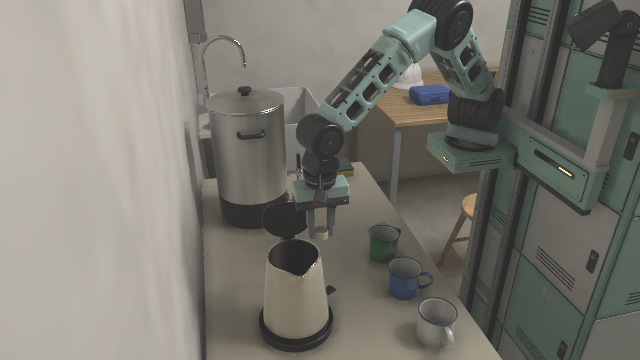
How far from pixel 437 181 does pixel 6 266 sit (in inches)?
132.62

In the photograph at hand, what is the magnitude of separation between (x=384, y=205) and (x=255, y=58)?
5.126 feet

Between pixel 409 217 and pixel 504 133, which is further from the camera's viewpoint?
pixel 409 217

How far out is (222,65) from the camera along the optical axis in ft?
9.12

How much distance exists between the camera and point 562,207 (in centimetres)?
118.9

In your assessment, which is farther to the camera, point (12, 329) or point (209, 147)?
point (209, 147)

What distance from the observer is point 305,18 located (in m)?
2.76

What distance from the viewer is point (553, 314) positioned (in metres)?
1.27

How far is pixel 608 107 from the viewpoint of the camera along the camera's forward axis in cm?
93.4

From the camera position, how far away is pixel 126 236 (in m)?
0.46

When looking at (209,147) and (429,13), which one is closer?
(429,13)

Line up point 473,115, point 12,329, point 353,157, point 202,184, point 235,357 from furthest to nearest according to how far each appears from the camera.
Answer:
point 353,157, point 202,184, point 473,115, point 235,357, point 12,329

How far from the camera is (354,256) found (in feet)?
4.51

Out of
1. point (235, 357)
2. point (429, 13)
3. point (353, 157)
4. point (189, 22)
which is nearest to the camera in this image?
point (429, 13)

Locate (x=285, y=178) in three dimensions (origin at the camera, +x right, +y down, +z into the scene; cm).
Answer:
(-11.1, -0.5, 150.8)

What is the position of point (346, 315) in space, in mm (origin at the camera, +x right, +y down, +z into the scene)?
(66, 338, 1166)

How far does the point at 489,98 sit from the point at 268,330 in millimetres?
788

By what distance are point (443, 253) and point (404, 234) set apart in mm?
1142

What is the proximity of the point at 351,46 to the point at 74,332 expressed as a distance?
9.187ft

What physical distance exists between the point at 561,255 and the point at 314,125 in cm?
78.3

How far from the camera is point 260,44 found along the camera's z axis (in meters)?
2.77

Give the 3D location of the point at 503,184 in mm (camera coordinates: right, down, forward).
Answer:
(562, 14, 1429)

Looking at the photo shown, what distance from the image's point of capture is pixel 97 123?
1.313ft
